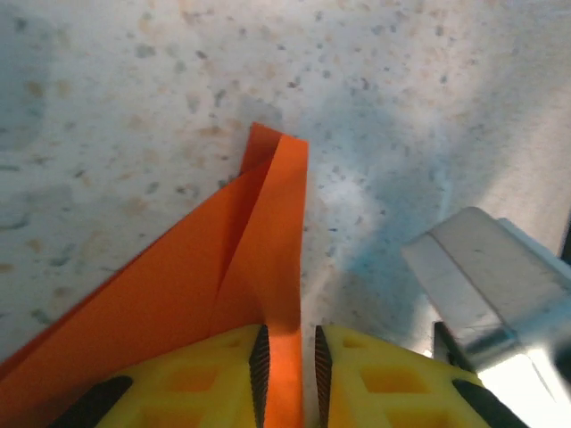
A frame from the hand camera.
Q: fingertip offset to the orange paper seen at (x=220, y=272) in gripper frame, in cm? Roughly is fine.
2 to the left, 3 up, 1 back
